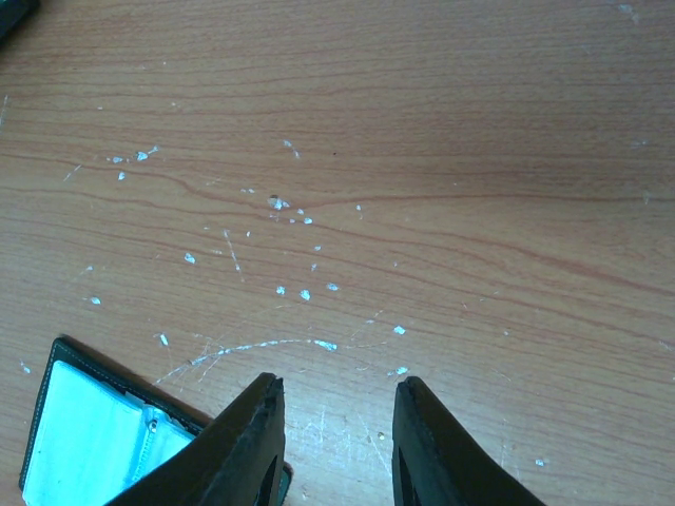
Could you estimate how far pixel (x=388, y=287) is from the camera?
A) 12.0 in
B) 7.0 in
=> B)
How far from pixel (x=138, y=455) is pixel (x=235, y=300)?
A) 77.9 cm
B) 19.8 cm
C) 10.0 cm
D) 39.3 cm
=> C)
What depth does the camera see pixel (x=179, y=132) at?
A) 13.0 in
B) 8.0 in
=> B)
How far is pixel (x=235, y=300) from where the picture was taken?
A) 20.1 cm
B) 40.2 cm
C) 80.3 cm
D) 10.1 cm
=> A)
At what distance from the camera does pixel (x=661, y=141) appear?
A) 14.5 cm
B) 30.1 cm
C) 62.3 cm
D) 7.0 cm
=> A)
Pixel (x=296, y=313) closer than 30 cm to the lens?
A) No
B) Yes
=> B)
